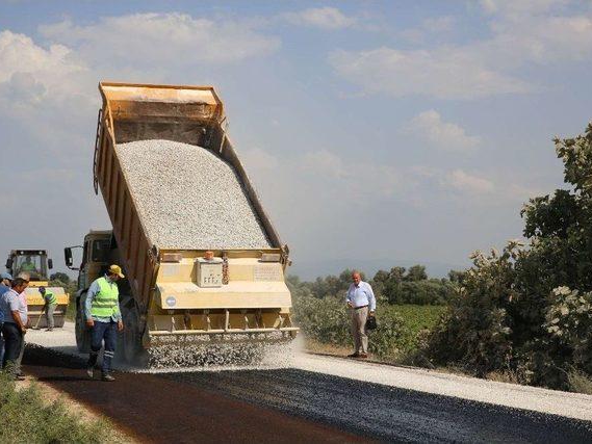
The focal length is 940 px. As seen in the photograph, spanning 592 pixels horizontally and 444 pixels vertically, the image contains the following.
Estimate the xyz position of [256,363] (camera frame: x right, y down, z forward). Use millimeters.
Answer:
(-648, 2318, 15438)

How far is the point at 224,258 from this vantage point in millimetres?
14594

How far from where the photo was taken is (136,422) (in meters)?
9.60

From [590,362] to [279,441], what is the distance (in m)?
7.34

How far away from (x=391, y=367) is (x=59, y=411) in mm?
7475

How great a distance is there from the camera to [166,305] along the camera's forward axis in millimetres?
13954

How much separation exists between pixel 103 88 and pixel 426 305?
3058cm

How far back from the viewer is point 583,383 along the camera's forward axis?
1336cm

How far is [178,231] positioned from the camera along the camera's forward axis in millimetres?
14985

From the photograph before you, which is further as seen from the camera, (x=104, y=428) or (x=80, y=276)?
(x=80, y=276)

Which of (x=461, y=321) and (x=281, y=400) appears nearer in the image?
(x=281, y=400)

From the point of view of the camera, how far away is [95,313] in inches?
547

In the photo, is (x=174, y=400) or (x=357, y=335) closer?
(x=174, y=400)

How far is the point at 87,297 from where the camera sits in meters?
14.0

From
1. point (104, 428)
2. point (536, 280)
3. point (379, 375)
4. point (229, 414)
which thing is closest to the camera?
point (104, 428)

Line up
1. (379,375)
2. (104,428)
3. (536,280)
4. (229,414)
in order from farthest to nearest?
(536,280) > (379,375) > (229,414) > (104,428)

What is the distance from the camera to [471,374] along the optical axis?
52.4 feet

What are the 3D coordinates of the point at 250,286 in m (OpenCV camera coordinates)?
(-0.72, 1.01, 14.75)

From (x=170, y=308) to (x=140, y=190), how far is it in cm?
251

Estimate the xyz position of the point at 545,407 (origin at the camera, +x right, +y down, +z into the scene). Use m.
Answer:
(2.88, 2.13, 10.86)

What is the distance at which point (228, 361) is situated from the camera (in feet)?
50.4

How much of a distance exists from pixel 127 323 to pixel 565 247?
24.9 ft

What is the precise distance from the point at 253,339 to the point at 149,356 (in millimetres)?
1640
